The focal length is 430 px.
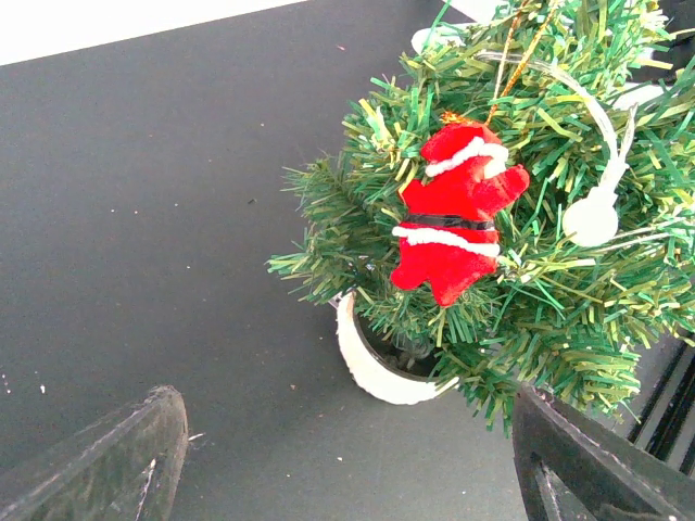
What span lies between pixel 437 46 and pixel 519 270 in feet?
0.296

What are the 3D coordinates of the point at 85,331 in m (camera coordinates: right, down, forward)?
(-0.202, 0.052, 0.323)

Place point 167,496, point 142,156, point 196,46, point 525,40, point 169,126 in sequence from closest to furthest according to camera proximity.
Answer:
point 167,496
point 525,40
point 142,156
point 169,126
point 196,46

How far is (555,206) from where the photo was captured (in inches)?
6.78

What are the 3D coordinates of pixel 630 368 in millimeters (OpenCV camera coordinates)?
(101, 37, 151)

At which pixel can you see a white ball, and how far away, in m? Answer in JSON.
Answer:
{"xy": [592, 217], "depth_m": 0.128}

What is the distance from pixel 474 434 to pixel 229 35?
1.936 feet

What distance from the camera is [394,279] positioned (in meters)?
0.149

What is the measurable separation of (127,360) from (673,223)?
1.111 feet

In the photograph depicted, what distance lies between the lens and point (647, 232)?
0.149 m

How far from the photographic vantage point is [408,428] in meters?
0.327

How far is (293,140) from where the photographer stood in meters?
0.493

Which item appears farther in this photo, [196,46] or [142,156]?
[196,46]

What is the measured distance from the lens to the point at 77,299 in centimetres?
33.8

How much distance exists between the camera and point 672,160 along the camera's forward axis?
0.477 ft

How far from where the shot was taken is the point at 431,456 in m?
0.318

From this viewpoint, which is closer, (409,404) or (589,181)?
(589,181)

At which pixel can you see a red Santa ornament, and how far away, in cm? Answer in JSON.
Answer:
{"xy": [451, 217], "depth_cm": 13.1}

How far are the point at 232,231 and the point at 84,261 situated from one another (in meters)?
0.126
